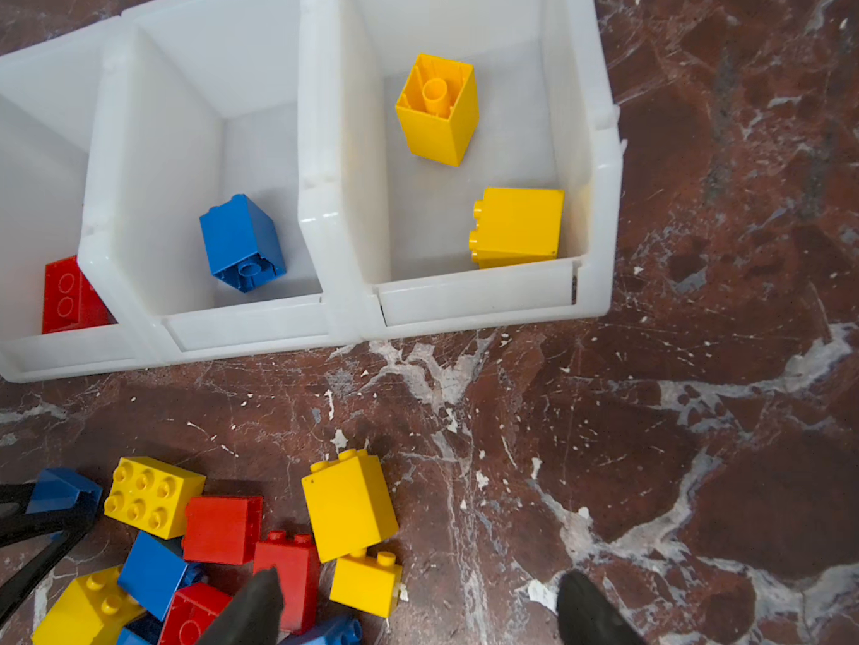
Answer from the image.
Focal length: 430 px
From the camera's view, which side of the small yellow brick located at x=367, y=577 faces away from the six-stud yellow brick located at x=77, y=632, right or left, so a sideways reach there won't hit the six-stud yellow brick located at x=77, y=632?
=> right
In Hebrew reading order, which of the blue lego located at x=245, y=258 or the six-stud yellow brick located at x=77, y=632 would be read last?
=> the six-stud yellow brick
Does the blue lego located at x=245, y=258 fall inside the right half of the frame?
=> no
